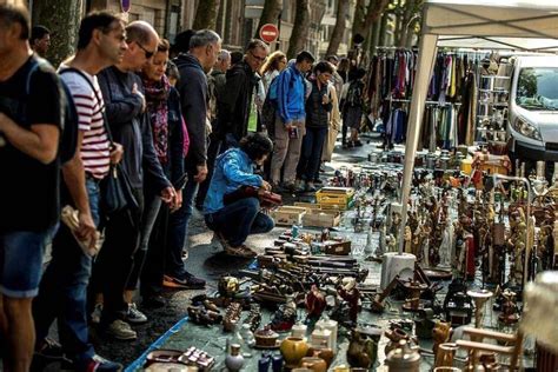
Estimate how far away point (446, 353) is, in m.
7.047
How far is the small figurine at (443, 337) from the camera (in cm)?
775.0
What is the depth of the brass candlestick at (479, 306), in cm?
791.0
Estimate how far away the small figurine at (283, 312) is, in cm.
851.6
